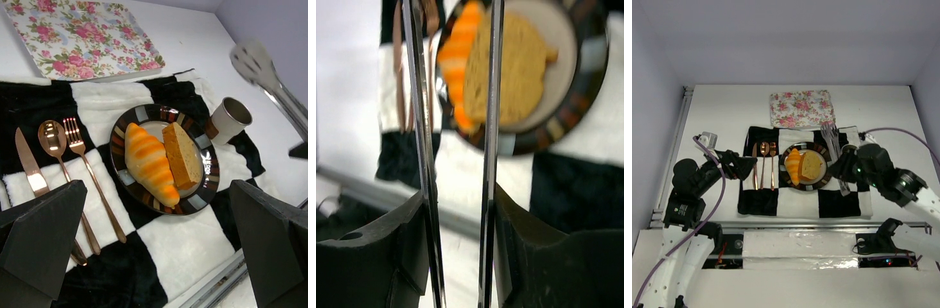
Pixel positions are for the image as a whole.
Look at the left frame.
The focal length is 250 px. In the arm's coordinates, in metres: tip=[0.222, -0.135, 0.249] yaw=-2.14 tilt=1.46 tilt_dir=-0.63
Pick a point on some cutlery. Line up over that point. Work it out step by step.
Cutlery: pixel (55, 144)
Going straight down, the gripper lands at: (78, 255)
Gap right in the image ≈ -0.062 m
Gap up in the image ≈ 0.147 m
Image right, in the arm's axes = (cos(yaw), sin(yaw)) = (cos(-2.14), sin(-2.14)) = (-0.539, -0.842)
Image up, in the arm's axes = (-sin(yaw), cos(yaw)) = (0.842, -0.539)
Move = gap right × image right + gap up × image up = -0.062 × (-0.539, -0.842) + 0.147 × (0.842, -0.539) = (0.157, -0.027) m
Goal = tip + move = (0.222, -0.135) + (0.157, -0.027) = (0.379, -0.162) m
Distance to move = √(0.157² + (-0.027)²) = 0.159 m
Lined up already (within 0.02 m)? 0.159 ≥ 0.02, so no
